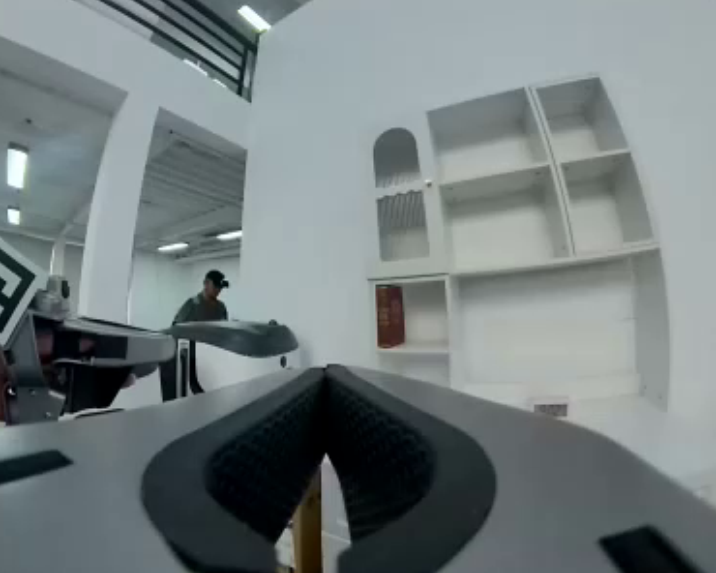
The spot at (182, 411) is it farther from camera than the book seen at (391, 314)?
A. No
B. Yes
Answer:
A
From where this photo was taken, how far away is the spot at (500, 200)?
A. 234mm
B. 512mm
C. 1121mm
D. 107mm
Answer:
C
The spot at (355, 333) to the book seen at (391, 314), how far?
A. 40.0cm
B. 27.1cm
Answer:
A
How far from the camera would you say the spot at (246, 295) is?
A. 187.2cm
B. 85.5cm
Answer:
A
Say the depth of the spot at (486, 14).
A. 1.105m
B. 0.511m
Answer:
A
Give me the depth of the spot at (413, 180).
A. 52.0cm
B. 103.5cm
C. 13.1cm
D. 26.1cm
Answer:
B
